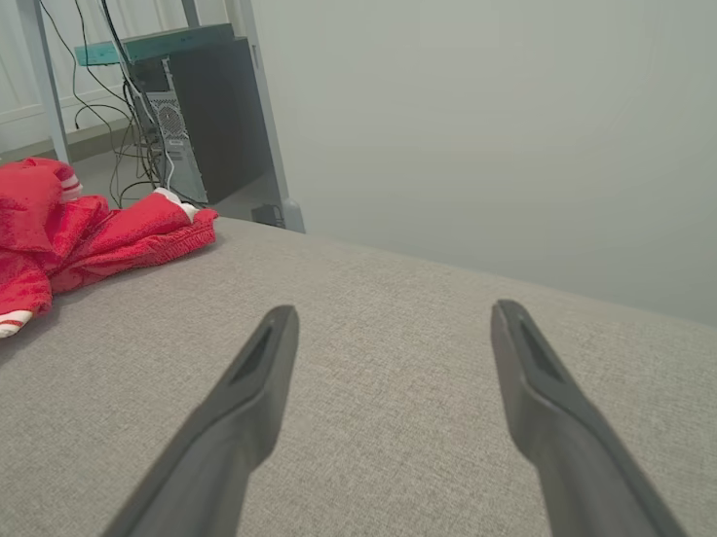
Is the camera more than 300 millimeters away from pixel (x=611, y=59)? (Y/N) Y
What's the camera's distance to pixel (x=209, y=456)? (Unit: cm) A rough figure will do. Pixel (x=209, y=456) sits about 8 centimeters away.
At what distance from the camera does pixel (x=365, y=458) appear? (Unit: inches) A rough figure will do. Roughly 9 inches from the viewpoint.
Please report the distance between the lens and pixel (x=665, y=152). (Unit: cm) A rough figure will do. That's 46 centimeters.
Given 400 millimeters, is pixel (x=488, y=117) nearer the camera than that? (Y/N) N
